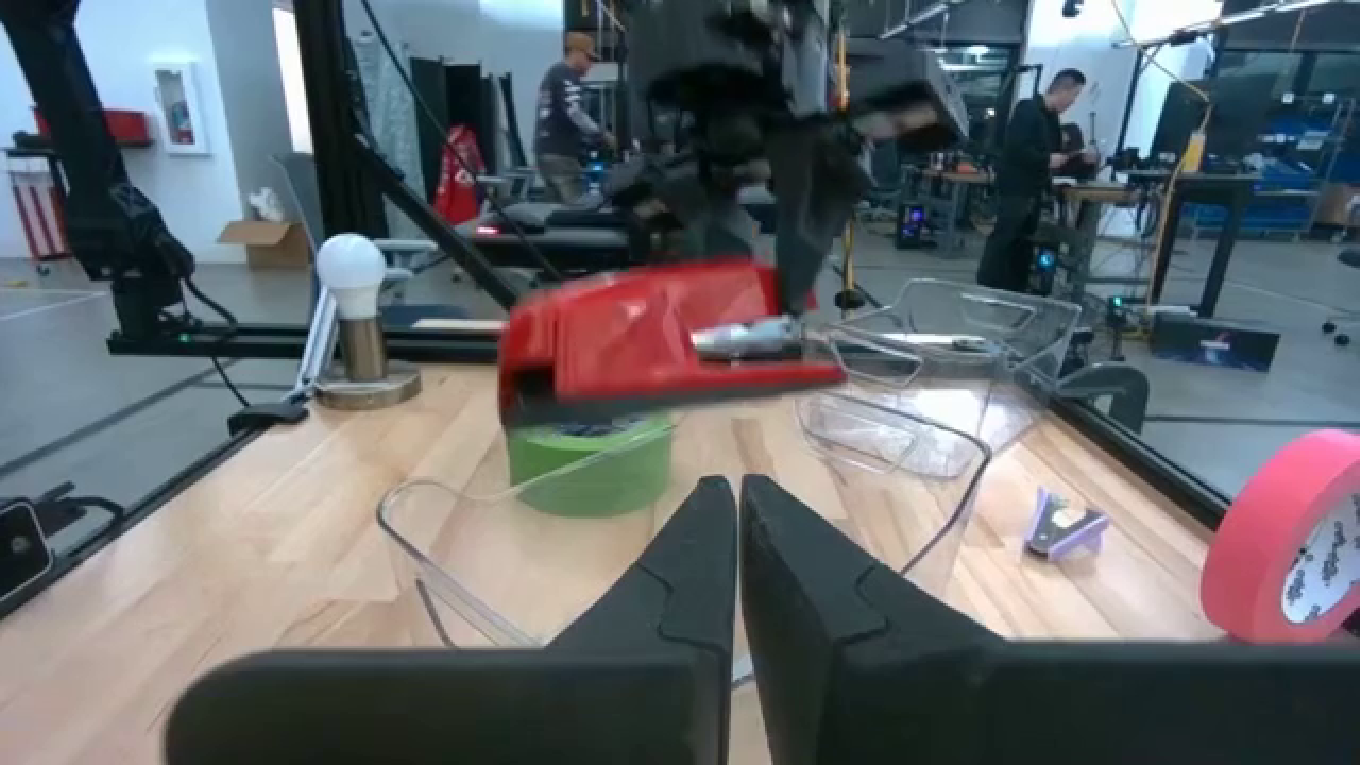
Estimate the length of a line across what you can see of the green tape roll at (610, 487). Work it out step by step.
Actual span ~ 11.3 cm
Edges: (511, 477), (670, 463)
Span in pixels = sqrt((670 - 511)**2 + (477 - 463)**2) = 160 px
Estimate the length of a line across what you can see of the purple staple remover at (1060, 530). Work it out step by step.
Actual span ~ 5.0 cm
Edges: (1033, 518), (1100, 547)
Span in pixels = sqrt((1100 - 1033)**2 + (547 - 518)**2) = 73 px
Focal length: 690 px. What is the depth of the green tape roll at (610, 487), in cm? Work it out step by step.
Depth = focal length * actual span / span in pixels = 690 * 11.3 / 160 = 48.7 cm
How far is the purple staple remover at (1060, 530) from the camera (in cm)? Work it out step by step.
Depth = focal length * actual span / span in pixels = 690 * 5.0 / 73 = 47.3 cm
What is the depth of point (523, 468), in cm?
48.3
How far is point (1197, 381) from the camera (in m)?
3.446
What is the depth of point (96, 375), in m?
3.129
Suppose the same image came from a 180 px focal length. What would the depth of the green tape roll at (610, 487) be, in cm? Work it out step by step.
Depth = focal length * actual span / span in pixels = 180 * 11.3 / 160 = 12.7 cm
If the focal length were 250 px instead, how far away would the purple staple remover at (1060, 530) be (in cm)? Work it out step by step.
Depth = focal length * actual span / span in pixels = 250 * 5.0 / 73 = 17.1 cm
